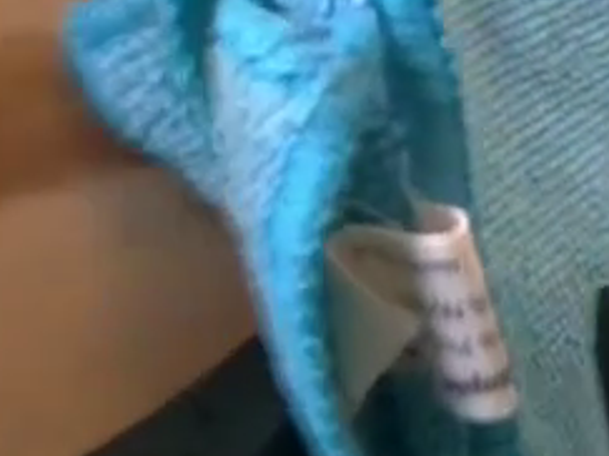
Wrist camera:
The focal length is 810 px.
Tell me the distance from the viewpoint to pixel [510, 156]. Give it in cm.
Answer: about 12.6 centimetres
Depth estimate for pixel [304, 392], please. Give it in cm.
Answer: about 7.5 centimetres
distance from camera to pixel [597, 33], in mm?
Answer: about 134 millimetres
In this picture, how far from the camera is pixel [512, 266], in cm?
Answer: about 12.6 centimetres
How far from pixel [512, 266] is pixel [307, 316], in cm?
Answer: about 6.1 centimetres
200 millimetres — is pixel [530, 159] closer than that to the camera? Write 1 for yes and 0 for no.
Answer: 1
